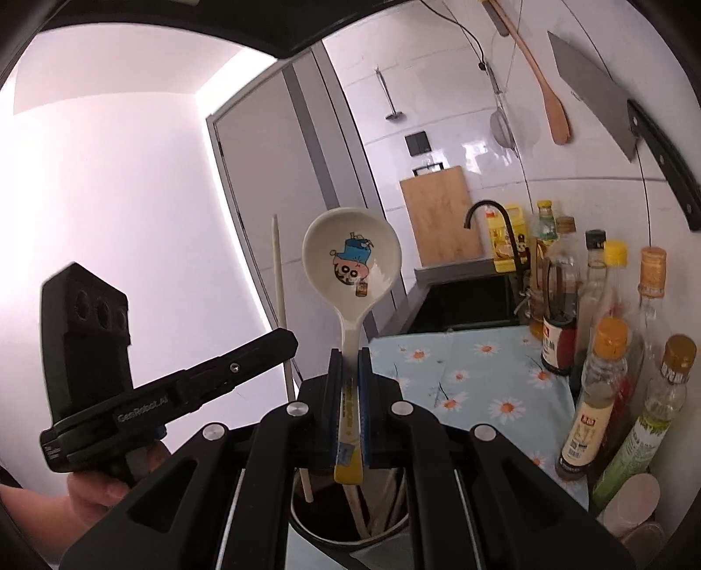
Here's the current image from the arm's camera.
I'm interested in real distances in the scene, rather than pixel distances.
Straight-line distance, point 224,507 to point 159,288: 1434 mm.
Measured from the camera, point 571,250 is 294 mm away.
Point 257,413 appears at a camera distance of 1555 mm.
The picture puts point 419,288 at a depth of 1022 mm.
